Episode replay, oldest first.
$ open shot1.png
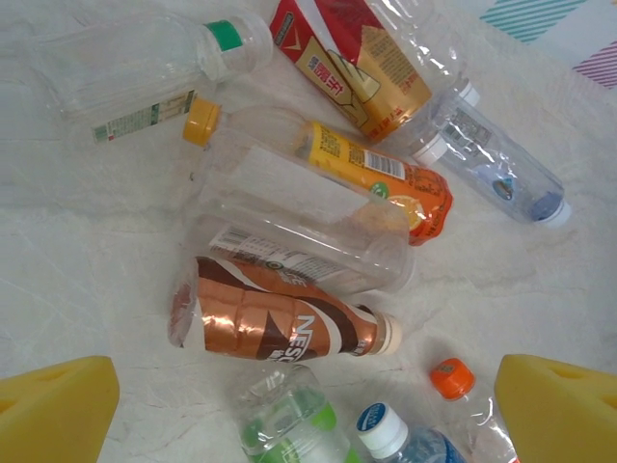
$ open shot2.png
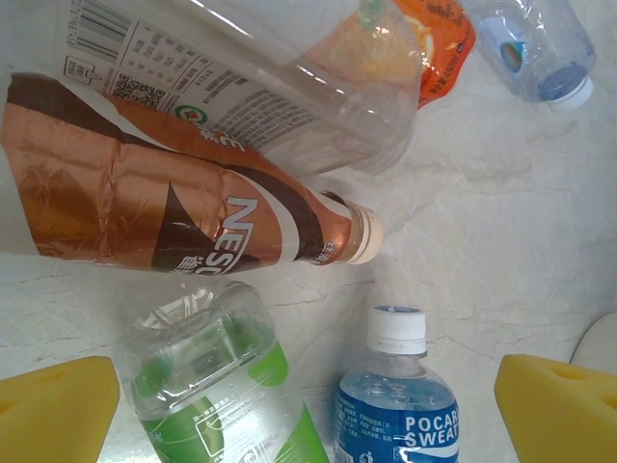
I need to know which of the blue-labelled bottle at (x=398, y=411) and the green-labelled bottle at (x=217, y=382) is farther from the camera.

blue-labelled bottle

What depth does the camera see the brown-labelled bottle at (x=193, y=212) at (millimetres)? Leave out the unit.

121

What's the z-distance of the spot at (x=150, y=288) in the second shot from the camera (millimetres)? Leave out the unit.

170

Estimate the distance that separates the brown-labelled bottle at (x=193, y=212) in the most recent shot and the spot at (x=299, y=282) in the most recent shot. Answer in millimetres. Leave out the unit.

100

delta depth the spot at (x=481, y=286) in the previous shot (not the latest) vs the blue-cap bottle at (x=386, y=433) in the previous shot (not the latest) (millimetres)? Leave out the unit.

120

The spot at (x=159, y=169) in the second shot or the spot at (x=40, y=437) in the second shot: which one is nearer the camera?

spot at (x=40, y=437) in the second shot

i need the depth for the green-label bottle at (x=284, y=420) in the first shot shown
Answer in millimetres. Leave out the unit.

215

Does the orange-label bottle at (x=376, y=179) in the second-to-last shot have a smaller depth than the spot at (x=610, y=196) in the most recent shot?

yep

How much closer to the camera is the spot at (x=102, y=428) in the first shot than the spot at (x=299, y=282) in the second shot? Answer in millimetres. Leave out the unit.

122

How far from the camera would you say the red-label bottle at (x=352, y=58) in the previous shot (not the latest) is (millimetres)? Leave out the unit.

293

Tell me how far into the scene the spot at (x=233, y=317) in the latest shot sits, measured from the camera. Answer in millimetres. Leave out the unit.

137

